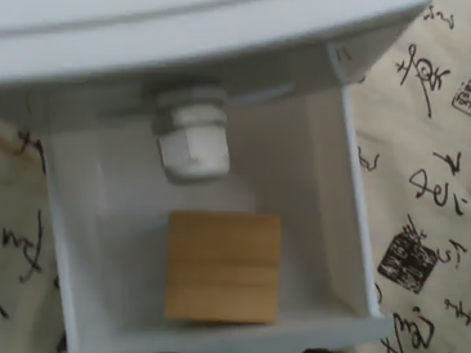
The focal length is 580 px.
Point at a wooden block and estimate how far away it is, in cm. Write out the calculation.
Position in the image: (224, 244)
Opposite edges: (168, 265), (279, 269)
Size in pixels = √((279 − 168)² + (269 − 265)²) = 111 px
Physical size ≈ 5.9 cm
Distance = focal length × physical size ÷ size in pixels = 580 × 5.9 ÷ 111 = 30.8 cm
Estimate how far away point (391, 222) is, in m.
0.38
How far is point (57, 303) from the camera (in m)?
0.37
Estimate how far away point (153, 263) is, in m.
0.37
